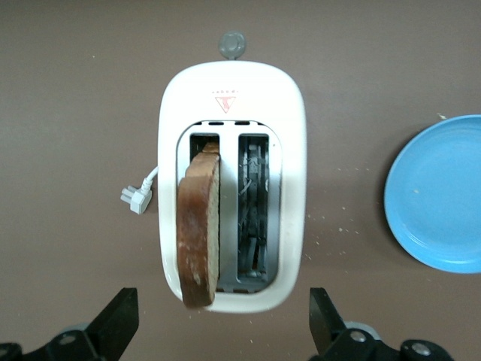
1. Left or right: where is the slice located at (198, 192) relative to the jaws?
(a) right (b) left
b
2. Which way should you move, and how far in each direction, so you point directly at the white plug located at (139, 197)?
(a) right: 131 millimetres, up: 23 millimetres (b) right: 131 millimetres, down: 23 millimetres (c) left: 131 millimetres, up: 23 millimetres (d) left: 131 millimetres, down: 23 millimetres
c
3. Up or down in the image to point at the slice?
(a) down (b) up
b
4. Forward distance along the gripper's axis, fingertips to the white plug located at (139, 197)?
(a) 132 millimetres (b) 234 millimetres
b
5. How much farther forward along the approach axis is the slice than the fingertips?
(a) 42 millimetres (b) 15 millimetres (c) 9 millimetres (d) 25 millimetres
d
